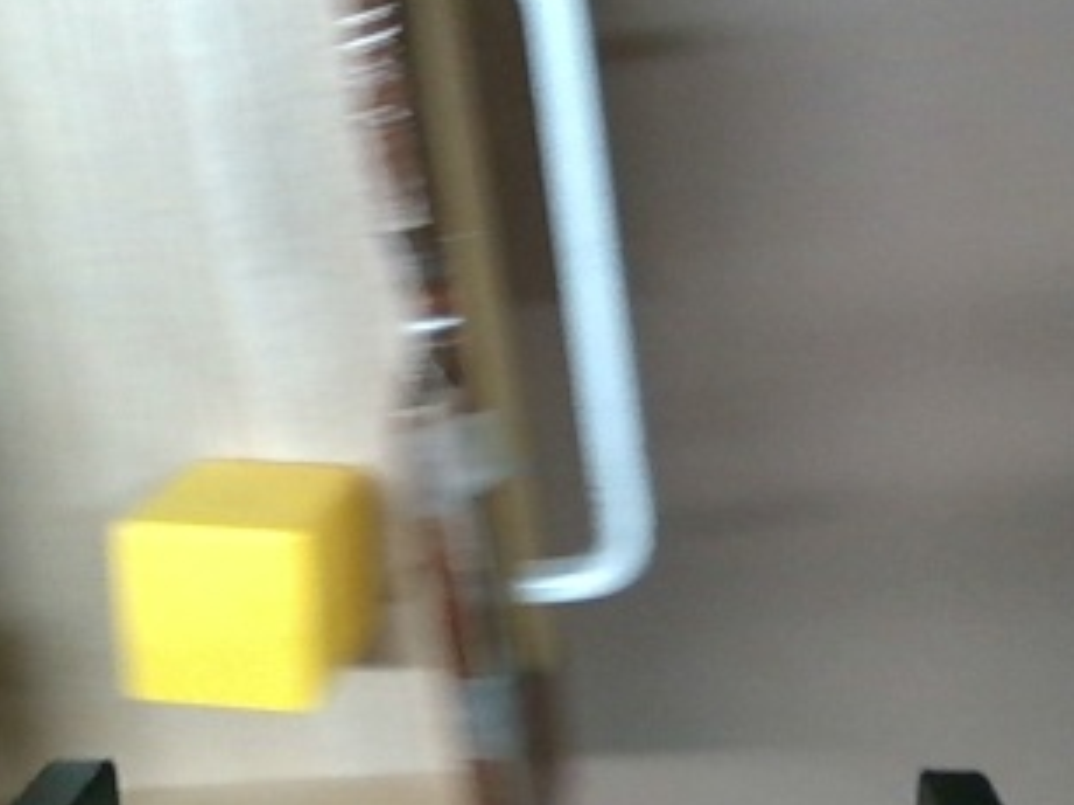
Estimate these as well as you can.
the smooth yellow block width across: 7 centimeters
